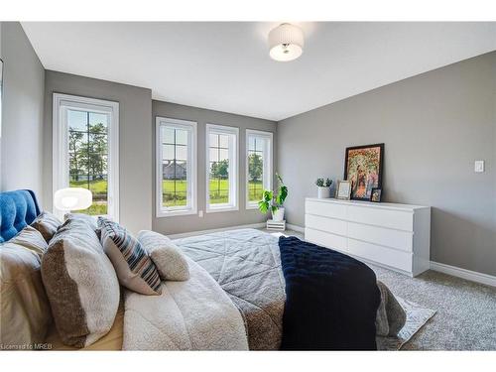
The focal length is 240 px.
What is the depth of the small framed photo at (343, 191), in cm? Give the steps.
Edge pixels: (344, 180), (344, 199)
Physical span ≈ 31.5 cm
Apparent span = 199 - 180 = 19 px
Distance = focal length × physical span / apparent span = 240 × 31.5 / 19 = 397.9 cm
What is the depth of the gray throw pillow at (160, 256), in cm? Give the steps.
Edge pixels: (151, 231), (181, 281)
Physical span ≈ 31.7 cm
Apparent span = √((181 - 151)² + (281 - 231)²) = 58 px
Distance = focal length × physical span / apparent span = 240 × 31.7 / 58 = 131.2 cm
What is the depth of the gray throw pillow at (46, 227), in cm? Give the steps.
Edge pixels: (37, 216), (55, 233)
Physical span ≈ 14.9 cm
Apparent span = √((55 - 37)² + (233 - 216)²) = 25 px
Distance = focal length × physical span / apparent span = 240 × 14.9 / 25 = 143.0 cm
